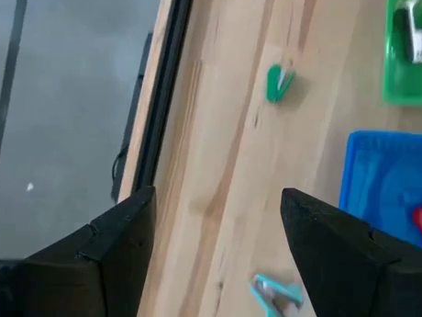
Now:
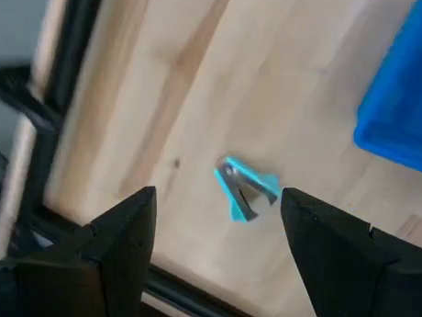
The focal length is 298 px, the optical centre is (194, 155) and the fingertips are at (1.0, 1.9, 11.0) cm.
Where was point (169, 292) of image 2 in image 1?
out of view
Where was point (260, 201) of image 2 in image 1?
[290, 308]
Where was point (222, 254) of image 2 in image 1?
out of view
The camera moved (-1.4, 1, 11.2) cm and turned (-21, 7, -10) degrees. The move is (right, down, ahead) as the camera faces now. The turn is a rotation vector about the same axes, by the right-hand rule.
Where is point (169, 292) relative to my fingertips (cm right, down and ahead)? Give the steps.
In image 1: out of view, so can't triangulate
Depth ≈ 31.0 cm
Right of the camera = (x - centre x) · depth / focal length = (169 - 194) · 31.0 / 298 = -2.6 cm
Down from the camera = (y - centre y) · depth / focal length = (292 - 155) · 31.0 / 298 = 14.3 cm
From the fingertips = (right, down, depth) - fingertips = (-2.6, 14.3, 31.0) - (1.0, 1.9, 11.0) = (-3.6, 12.4, 20.0) cm
Between the fingers? no
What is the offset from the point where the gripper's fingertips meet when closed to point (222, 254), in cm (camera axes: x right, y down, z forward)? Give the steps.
In image 1: out of view, so can't triangulate
Depth ≈ 29.2 cm
Right of the camera = (x - centre x) · depth / focal length = (222 - 194) · 29.2 / 298 = 2.7 cm
Down from the camera = (y - centre y) · depth / focal length = (254 - 155) · 29.2 / 298 = 9.7 cm
From the fingertips = (right, down, depth) - fingertips = (2.7, 9.7, 29.2) - (1.0, 1.9, 11.0) = (1.7, 7.8, 18.2) cm
Between the fingers? no
